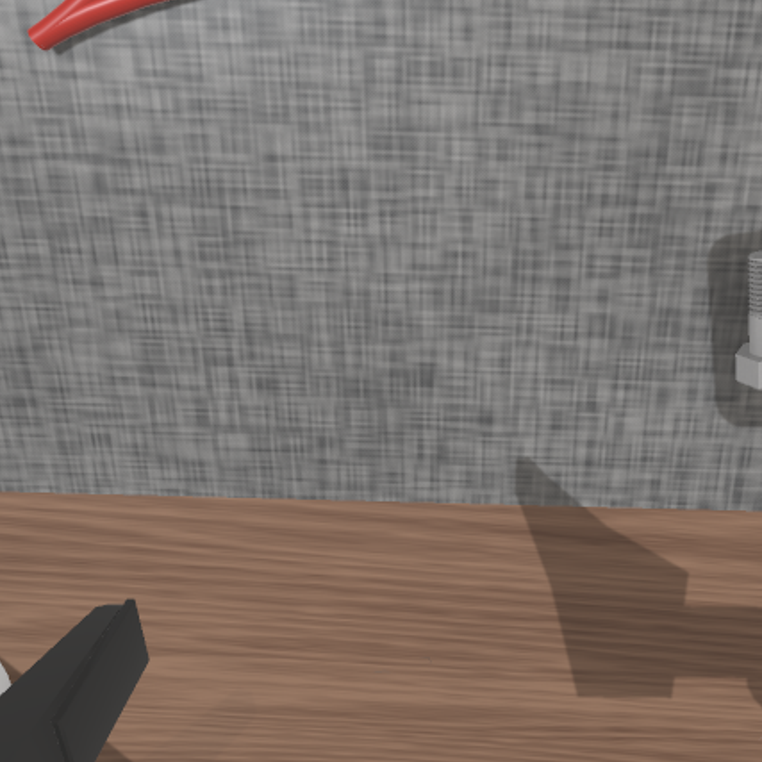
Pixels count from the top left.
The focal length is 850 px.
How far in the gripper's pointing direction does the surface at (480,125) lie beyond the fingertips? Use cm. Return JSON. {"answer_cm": 11.9}
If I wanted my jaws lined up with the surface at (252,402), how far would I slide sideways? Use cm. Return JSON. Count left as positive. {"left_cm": 7.7}
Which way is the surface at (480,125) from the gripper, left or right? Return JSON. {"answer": "left"}
